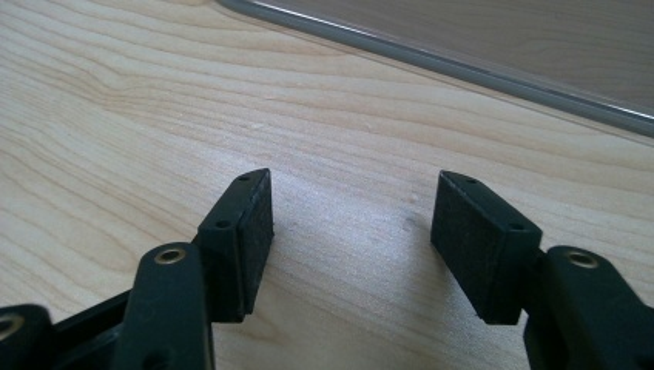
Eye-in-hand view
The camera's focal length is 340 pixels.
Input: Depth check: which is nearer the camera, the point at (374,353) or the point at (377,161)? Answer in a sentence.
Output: Comparing how far the point at (374,353) and the point at (377,161) are from the camera, the nearer is the point at (374,353).
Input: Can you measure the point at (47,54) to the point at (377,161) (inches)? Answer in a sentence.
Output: Taking depth into account, the point at (47,54) and the point at (377,161) are 6.0 in apart.
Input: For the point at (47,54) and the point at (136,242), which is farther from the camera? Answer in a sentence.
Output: In this photo, of the point at (47,54) and the point at (136,242), the more distant one is the point at (47,54).
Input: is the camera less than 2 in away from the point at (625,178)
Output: no
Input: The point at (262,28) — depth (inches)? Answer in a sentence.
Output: Relative to the camera, the point at (262,28) sits at a depth of 6.2 in.
